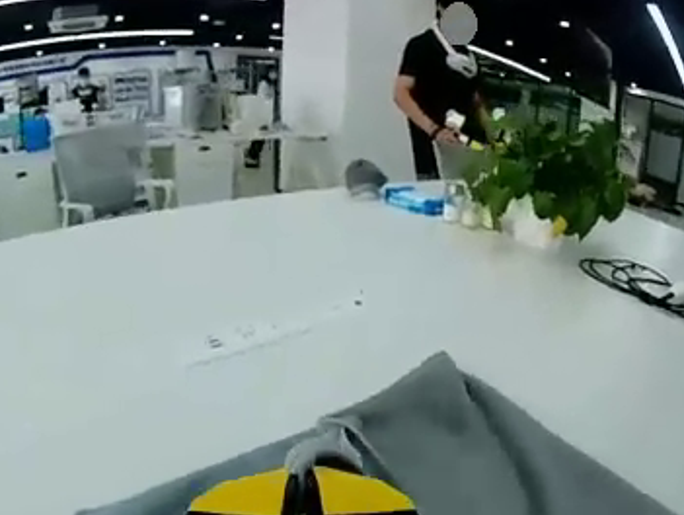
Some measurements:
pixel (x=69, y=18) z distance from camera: 4.1 meters.
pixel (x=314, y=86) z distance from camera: 3.3 meters.
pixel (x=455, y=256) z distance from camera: 0.8 meters.
